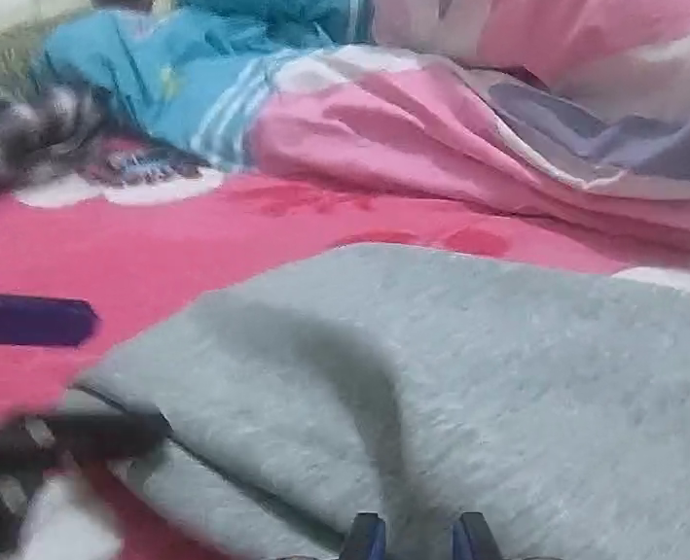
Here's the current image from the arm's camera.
Given 0.23 metres, is point (650, 353) nearer the camera than that? Return JSON.
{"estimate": false}
Checking: how far is point (547, 178) from my camera right now? Use m. Return JSON.
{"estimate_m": 0.531}
Depth to point (596, 310), please. Use m. Return JSON.
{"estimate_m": 0.321}
